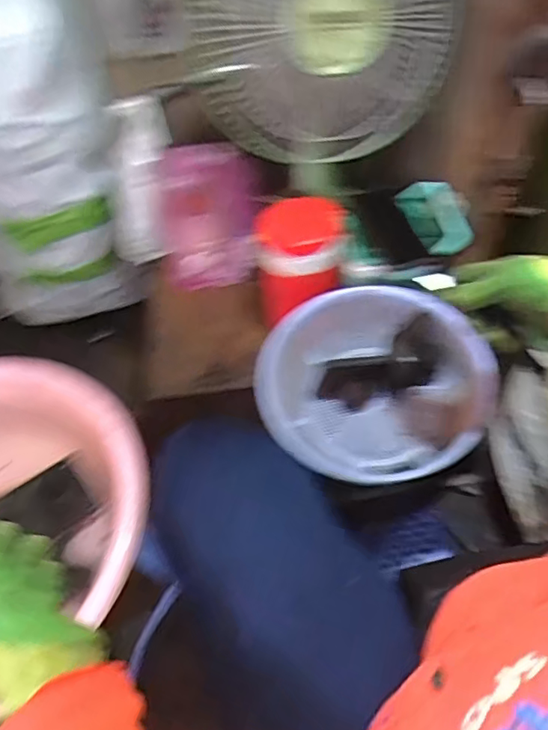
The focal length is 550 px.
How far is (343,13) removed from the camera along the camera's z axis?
0.68 m

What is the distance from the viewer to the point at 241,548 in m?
0.76

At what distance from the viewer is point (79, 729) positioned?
11.29 inches

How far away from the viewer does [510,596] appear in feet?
1.06

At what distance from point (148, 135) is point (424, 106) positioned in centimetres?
46.2

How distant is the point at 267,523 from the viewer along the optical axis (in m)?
0.78

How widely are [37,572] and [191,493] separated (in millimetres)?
364

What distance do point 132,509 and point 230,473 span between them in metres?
0.18

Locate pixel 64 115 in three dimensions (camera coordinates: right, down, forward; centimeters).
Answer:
(-40.6, -48.4, 106.2)

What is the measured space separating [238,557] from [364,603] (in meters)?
0.18

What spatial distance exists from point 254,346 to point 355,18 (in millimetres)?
466

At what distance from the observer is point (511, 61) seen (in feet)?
1.99

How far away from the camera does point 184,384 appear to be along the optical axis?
934 millimetres

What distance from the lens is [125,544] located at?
62.8 centimetres

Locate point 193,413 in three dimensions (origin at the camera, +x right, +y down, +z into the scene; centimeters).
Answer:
(-11.9, 7.3, 81.0)

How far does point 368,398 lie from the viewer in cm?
72.9

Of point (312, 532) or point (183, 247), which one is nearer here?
point (312, 532)

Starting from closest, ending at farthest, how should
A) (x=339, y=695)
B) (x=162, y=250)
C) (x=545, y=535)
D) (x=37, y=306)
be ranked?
(x=339, y=695) < (x=545, y=535) < (x=162, y=250) < (x=37, y=306)

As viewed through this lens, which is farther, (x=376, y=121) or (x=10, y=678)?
(x=376, y=121)

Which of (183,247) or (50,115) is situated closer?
(183,247)

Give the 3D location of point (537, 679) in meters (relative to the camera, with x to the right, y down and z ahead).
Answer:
(0.091, 0.108, 0.189)

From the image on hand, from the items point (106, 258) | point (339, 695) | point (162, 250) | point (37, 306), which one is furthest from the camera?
point (37, 306)

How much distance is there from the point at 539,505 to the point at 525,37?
72.5 cm
